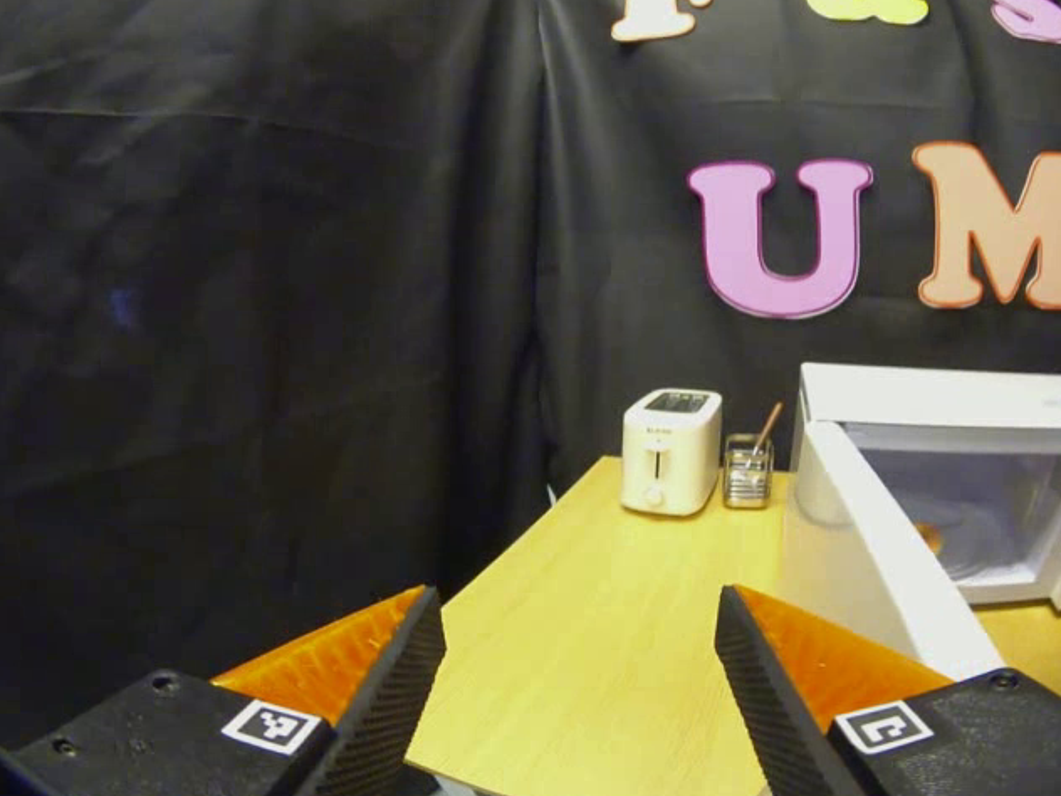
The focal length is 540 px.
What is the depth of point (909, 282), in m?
0.770
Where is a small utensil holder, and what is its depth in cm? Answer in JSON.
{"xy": [749, 471], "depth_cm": 74.7}
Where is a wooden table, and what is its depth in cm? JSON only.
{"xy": [585, 654], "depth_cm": 44.0}
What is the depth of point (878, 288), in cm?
79.2
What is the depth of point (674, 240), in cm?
91.0
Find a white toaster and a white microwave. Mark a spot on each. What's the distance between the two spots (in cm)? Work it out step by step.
White toaster: pixel (672, 450), depth ≈ 69.9 cm
White microwave: pixel (971, 418), depth ≈ 39.9 cm
Gap in the image plane ≈ 25.0 cm
Depth gap = 69.9 - 39.9 = 30.0 cm
Total distance = sqrt(gap in the image plane^2 + depth gap^2) = sqrt(25.0^2 + 30.0^2) = 39.1 cm
